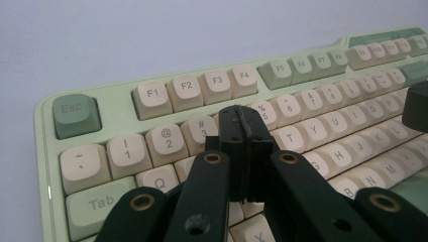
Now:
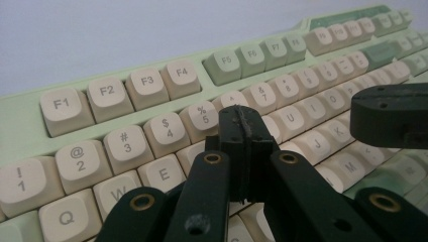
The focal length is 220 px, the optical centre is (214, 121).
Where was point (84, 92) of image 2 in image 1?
[167, 85]
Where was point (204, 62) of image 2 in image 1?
[259, 68]
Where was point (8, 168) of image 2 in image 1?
[118, 140]
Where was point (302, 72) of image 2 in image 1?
[345, 83]
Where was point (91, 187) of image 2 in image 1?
[173, 162]
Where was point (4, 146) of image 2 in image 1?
[107, 124]
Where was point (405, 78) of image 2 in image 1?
out of view
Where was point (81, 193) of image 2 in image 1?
[169, 165]
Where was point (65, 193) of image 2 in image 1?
[153, 165]
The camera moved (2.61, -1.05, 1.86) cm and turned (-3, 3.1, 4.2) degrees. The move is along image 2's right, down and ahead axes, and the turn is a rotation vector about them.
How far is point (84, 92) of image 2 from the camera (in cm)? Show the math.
In image 1: (167, 85)
Lens distortion: small
With the camera's turn undone = (167, 85) rotated by (3, -3.1, -4.2) degrees = (151, 77)
Parallax in x = 151 − 84 = 67 px
Pixels from centre = 151 − 214 = -63 px
Depth = (focal length × move right − pixels from centre × move ahead) / parallax = (220 × 2.61 − (-63) × 1.86) / 67 = (574.2 − (-117.18)) / 67 = 691.38 / 67 = 10.3 cm
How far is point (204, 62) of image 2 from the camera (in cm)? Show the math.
In image 1: (259, 68)
Lens distortion: small
With the camera's turn undone = (259, 68) rotated by (3, -3.1, -4.2) degrees = (243, 53)
Parallax in x = 243 − 204 = 39 px
Pixels from centre = 243 − 214 = 29 px
Depth = (focal length × move right − pixels from centre × move ahead) / parallax = (220 × 2.61 − 29 × 1.86) / 39 = (574.2 − 53.94) / 39 = 520.26 / 39 = 13.3 cm
